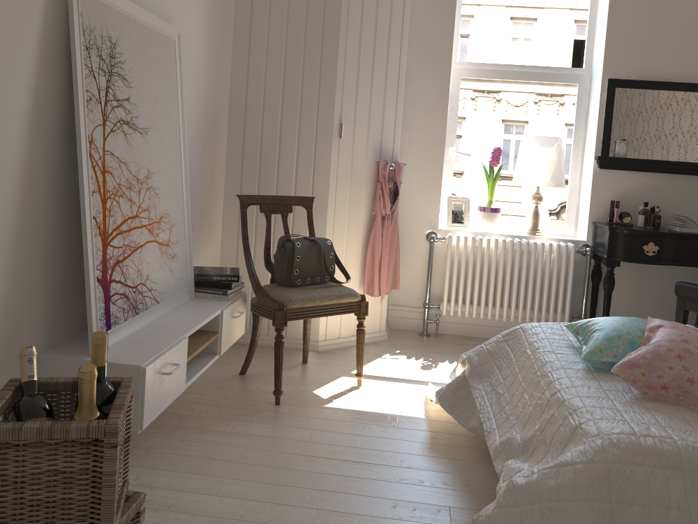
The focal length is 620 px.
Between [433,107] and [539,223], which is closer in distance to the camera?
[433,107]

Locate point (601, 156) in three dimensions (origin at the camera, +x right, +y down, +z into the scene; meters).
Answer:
(1.59, -0.66, 3.82)

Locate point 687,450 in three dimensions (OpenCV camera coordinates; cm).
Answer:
(75, 42, 142)

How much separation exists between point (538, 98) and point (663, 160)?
883 millimetres

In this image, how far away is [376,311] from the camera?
3.85m

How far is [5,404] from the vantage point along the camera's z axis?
4.42ft

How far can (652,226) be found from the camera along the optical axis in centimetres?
376

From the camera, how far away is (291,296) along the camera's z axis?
110 inches

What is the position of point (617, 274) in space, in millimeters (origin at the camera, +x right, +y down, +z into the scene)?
(1728, 81, 3989)

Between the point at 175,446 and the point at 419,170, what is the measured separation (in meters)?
2.37

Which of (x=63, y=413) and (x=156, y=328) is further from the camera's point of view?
(x=156, y=328)

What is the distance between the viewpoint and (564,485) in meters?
1.40

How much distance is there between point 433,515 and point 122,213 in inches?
55.8

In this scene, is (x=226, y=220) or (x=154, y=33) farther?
(x=226, y=220)

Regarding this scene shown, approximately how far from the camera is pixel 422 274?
4126 mm

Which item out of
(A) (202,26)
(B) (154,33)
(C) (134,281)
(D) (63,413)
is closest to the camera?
(D) (63,413)

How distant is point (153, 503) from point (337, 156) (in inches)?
81.3

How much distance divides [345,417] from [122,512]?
137 cm

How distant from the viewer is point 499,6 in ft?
13.4

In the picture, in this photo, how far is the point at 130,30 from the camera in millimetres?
2135

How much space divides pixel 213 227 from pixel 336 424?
135cm

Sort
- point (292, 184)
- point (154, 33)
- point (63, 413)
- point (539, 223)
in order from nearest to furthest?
point (63, 413) < point (154, 33) < point (292, 184) < point (539, 223)

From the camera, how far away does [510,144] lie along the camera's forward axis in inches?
165
